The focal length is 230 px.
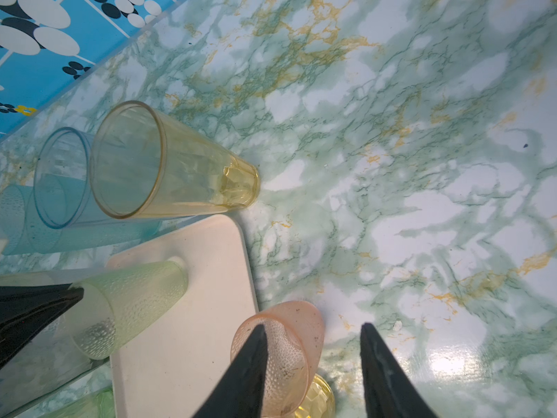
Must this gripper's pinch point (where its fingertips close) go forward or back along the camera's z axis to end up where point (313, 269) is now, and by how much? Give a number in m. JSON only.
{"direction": "forward", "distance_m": 0.167}

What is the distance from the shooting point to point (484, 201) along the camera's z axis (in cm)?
18.7

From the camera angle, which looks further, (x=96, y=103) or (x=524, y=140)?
(x=96, y=103)

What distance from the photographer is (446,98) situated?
0.20 meters

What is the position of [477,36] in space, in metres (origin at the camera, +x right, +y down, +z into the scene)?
(0.188, -0.154, 0.193)

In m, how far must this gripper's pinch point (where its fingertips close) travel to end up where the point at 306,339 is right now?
0.11

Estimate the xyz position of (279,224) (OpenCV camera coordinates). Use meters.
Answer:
(0.004, 0.017, 0.286)

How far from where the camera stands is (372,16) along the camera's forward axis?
241 millimetres

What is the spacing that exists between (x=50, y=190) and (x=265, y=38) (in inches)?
11.02

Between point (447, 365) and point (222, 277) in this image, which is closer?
point (447, 365)

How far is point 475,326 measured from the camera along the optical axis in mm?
187

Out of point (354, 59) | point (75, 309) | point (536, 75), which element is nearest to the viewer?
point (536, 75)

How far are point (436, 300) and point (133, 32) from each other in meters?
0.62

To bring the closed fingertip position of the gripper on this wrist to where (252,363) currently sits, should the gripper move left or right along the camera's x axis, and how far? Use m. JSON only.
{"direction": "left", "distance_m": 0.021}

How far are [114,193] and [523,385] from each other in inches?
14.59

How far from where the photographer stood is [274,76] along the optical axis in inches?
11.71

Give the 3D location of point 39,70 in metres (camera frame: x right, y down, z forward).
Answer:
(-0.461, -0.255, 0.531)

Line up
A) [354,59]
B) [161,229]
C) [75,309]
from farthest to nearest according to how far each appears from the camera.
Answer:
1. [161,229]
2. [75,309]
3. [354,59]

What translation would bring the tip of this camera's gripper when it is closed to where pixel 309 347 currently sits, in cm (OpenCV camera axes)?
(1.3, 5.6, 9.5)

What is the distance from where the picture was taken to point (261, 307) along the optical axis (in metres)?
0.29

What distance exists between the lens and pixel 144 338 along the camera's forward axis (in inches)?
15.01

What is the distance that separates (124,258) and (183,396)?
21.1 cm

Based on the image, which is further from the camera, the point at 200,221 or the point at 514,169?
the point at 200,221

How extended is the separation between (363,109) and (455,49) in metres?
0.10

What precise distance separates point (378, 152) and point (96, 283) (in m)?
0.32

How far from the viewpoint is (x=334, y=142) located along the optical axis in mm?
256

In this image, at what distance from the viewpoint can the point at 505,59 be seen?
0.595 feet
